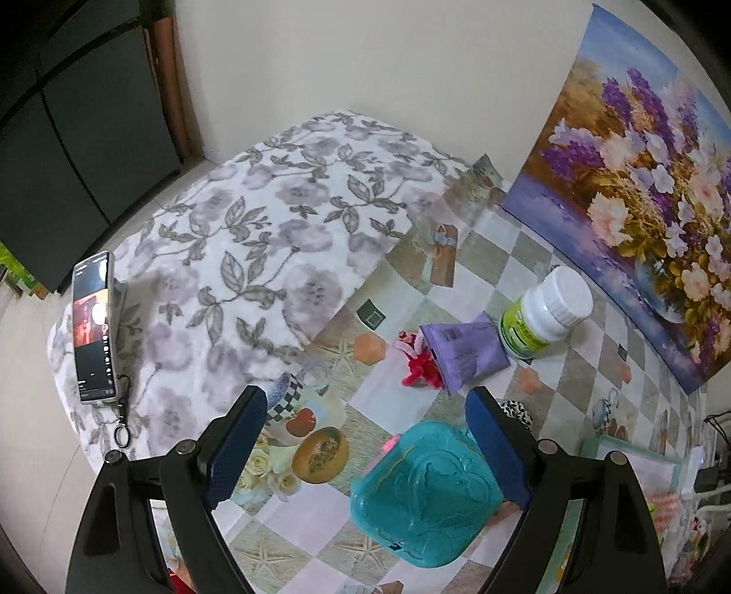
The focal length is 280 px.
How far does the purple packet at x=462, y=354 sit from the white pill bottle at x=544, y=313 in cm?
8.1
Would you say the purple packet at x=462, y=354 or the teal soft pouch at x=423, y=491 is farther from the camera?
purple packet
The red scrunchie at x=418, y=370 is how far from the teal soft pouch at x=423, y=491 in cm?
11.7
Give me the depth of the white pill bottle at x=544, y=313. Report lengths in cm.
20.2
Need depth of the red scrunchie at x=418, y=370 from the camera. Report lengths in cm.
23.4
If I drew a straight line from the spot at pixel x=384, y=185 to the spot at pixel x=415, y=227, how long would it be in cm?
10.3
